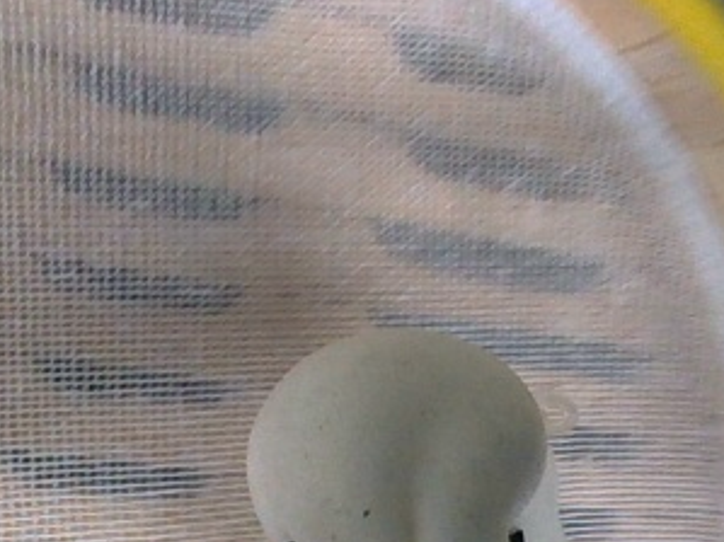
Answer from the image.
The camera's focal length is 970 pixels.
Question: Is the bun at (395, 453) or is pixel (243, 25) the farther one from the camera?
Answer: That would be pixel (243, 25).

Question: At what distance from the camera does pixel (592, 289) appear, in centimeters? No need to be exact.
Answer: I'd say 16 centimeters.

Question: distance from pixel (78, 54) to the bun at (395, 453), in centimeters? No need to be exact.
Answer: The distance is about 8 centimeters.

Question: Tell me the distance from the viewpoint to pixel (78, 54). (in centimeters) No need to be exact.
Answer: I'd say 13 centimeters.

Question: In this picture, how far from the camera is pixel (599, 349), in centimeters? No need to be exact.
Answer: It's roughly 16 centimeters from the lens.

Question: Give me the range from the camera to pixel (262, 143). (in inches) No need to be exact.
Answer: The camera is 6 inches from pixel (262, 143).

